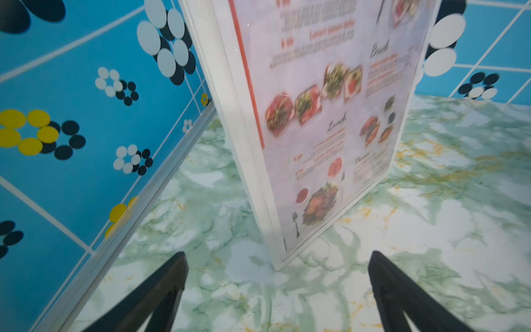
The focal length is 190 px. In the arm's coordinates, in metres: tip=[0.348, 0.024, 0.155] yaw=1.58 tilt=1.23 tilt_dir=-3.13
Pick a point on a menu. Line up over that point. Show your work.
Menu: at (330, 56)
Going straight down, the gripper lands at: (275, 305)
Error right in the picture ≈ 0.043 m
Error up in the picture ≈ 0.117 m
Picture right, in the arm's axes = (cos(yaw), sin(yaw)) = (cos(1.58), sin(1.58)) = (-0.009, 1.000)
Picture up, in the arm's axes = (-sin(yaw), cos(yaw)) = (-1.000, -0.009)
Move = error right × picture right + error up × picture up = 0.043 × (-0.009, 1.000) + 0.117 × (-1.000, -0.009) = (-0.117, 0.042) m
Goal = tip + move = (0.348, 0.024) + (-0.117, 0.042) = (0.231, 0.066) m
Length of the move = √((-0.117)² + 0.042²) = 0.124 m
Lined up to begin with (within 0.02 m)? 0.124 ≥ 0.02, so no
